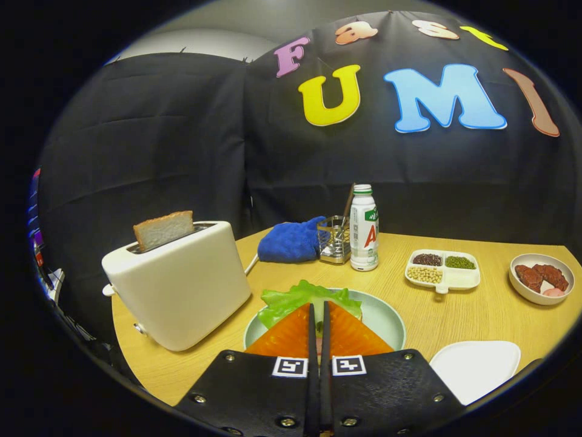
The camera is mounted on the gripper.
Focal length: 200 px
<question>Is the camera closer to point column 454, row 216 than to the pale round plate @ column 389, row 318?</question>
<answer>No</answer>
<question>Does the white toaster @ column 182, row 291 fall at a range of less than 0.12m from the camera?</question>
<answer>No</answer>
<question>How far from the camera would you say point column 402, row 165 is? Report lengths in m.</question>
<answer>Roughly 0.526m.</answer>
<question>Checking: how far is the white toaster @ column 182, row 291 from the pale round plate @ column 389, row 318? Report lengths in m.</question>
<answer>roughly 0.281m</answer>
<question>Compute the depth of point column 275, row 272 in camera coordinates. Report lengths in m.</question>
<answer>Approximately 0.476m.</answer>
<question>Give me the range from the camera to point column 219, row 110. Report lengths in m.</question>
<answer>Somewhere near 0.946m.</answer>
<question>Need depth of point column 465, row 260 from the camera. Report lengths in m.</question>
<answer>Somewhere near 0.308m.</answer>
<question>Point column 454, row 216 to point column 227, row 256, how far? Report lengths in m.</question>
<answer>It's about 0.602m.</answer>
